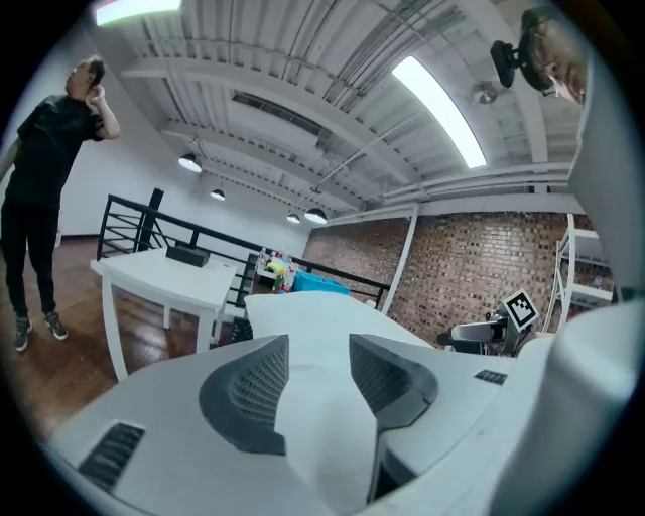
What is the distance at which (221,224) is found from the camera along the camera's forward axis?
5.021 meters

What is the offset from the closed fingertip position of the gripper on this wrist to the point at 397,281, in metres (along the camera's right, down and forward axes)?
(1.269, 0.396, 2.335)

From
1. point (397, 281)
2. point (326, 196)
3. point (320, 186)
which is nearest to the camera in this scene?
point (397, 281)

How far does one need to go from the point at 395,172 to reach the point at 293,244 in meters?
4.629

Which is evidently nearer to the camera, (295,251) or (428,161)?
(428,161)

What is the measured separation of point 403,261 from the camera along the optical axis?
244.7cm

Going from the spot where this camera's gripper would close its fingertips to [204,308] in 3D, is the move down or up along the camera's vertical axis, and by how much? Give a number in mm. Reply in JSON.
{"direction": "down", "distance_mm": 168}

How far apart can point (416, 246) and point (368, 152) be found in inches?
67.99

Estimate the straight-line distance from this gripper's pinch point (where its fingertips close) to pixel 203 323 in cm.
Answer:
71.2

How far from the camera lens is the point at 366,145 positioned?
171.2 centimetres

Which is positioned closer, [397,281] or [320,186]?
[397,281]

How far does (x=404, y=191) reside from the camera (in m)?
2.492

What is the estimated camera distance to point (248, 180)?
4.615 m

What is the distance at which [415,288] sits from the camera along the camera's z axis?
221.1cm

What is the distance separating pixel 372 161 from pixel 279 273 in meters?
2.610

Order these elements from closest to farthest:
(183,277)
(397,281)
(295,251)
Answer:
(183,277) < (397,281) < (295,251)

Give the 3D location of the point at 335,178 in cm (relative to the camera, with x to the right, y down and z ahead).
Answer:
(28.8, -189.0, 349.4)

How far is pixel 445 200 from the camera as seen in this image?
207.7 cm

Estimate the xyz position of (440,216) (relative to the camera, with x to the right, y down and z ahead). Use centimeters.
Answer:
(195.3, -65.8, 211.8)

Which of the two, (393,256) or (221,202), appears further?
(221,202)

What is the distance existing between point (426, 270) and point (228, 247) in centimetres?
597.7

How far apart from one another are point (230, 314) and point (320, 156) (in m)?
2.806

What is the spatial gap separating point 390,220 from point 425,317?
2126 mm

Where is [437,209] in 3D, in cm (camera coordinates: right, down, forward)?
(196.4, -80.0, 218.9)

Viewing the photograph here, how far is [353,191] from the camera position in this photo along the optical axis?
12.658ft

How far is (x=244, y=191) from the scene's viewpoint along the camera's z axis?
16.982ft

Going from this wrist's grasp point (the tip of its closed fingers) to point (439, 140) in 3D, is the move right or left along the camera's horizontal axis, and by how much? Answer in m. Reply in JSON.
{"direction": "right", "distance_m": 1.544}
